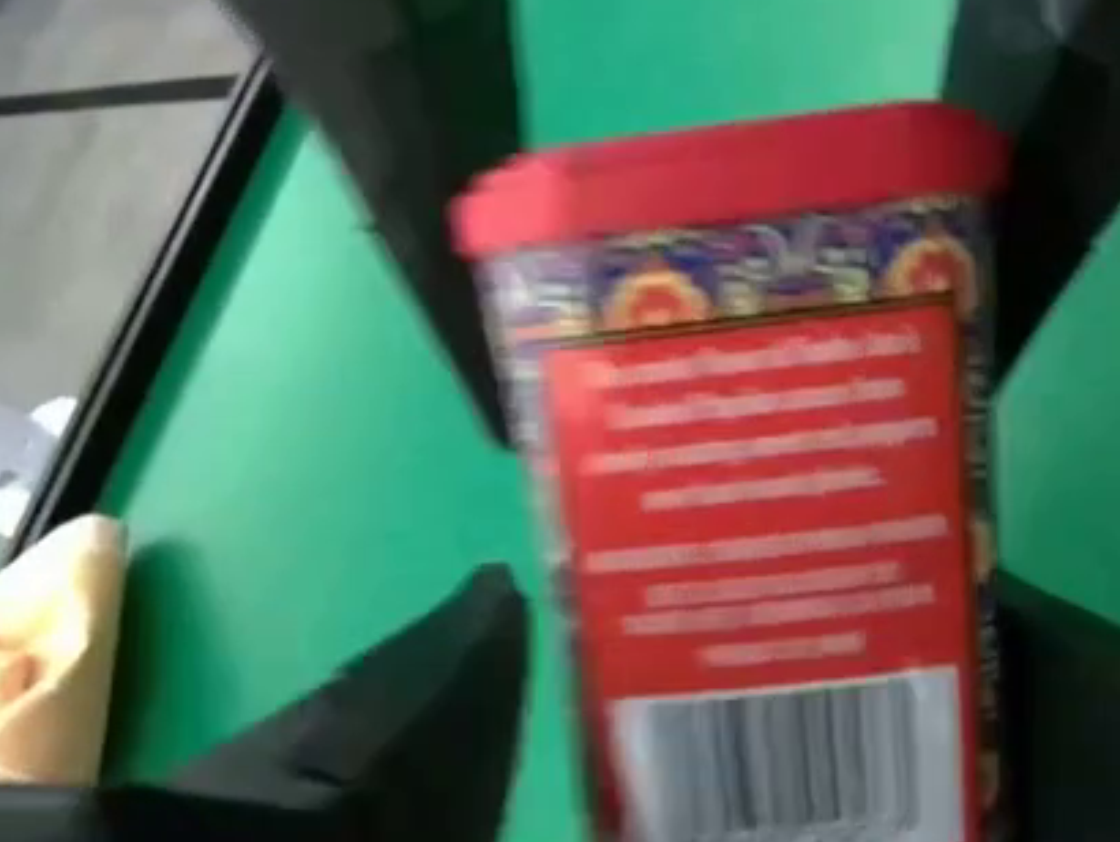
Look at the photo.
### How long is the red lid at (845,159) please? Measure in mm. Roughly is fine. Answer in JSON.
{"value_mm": 41}

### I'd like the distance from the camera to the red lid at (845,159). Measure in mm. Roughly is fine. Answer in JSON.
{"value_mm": 59}

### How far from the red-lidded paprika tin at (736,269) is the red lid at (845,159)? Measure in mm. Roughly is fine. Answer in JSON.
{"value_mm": 10}

